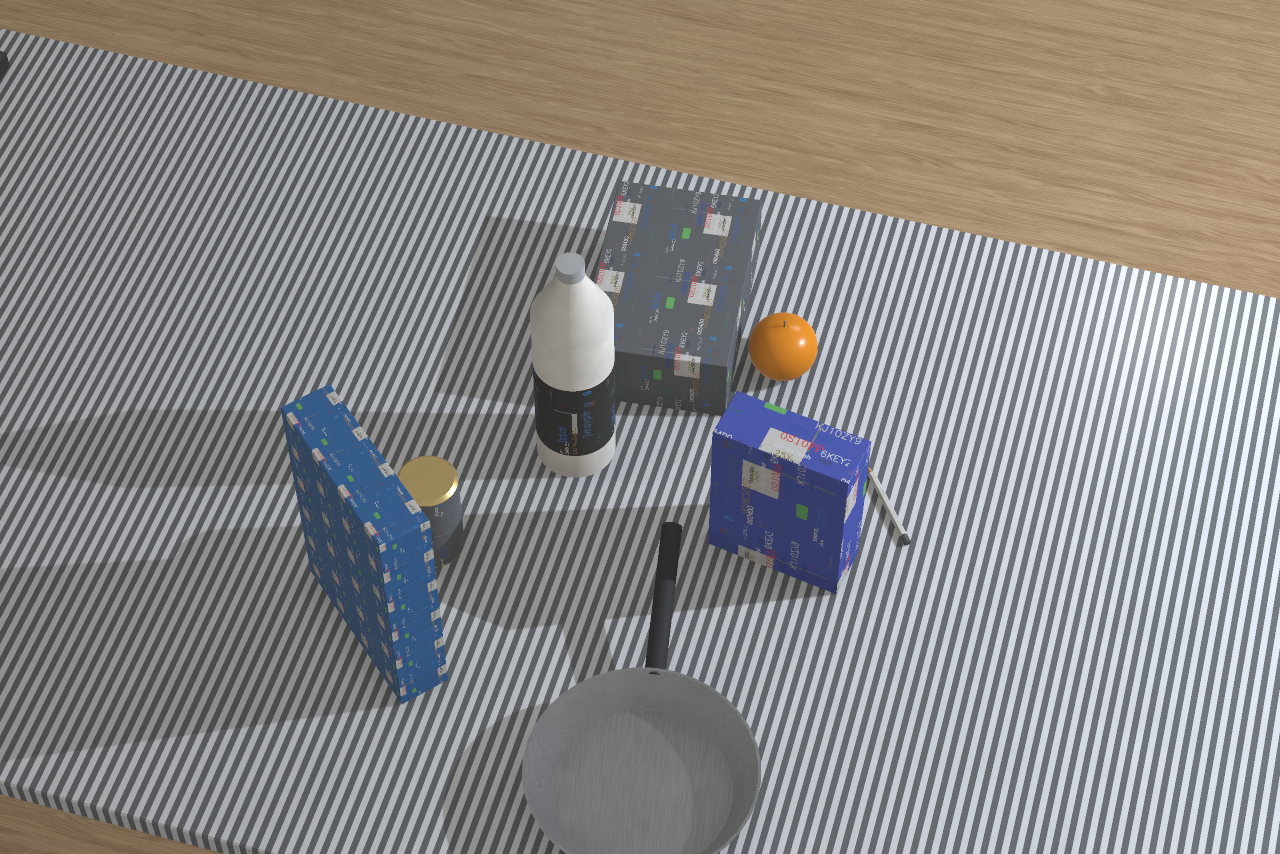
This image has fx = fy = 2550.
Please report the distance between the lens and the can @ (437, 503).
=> 2.67 m
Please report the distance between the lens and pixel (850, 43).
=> 4.12 m
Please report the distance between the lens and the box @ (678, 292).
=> 2.88 m
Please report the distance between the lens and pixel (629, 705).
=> 2.64 m
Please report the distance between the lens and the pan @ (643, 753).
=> 2.62 m
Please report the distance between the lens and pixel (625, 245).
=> 2.92 m
